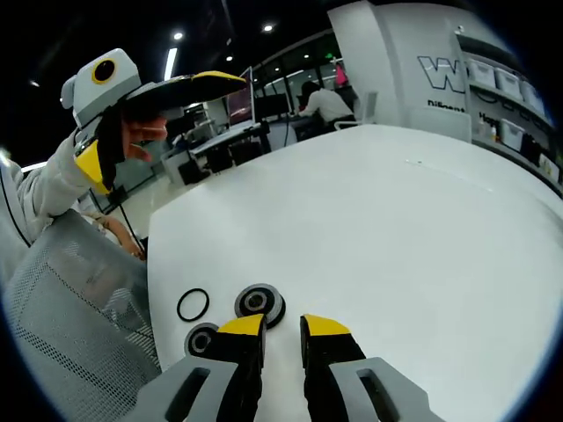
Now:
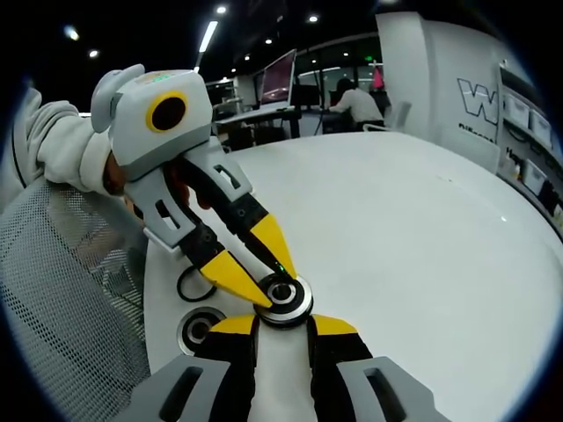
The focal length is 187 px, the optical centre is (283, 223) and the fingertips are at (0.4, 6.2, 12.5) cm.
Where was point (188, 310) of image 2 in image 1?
[192, 329]
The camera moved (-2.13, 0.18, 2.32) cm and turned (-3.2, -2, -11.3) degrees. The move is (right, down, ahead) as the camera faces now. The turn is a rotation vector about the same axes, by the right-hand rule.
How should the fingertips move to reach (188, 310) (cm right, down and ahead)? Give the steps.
In image 1: (192, 329)
Lens distortion: too large to triangulate
Depth by eye: about 13.1 cm
Right of the camera: about -8.1 cm
Down from the camera: about 7.5 cm
Offset = (right, down, depth) - fingertips = (-8.1, 7.5, 13.1) - (0.4, 6.2, 12.5) = (-8.5, 1.3, 0.6) cm
If I closed now, would that point be between the fingertips? no
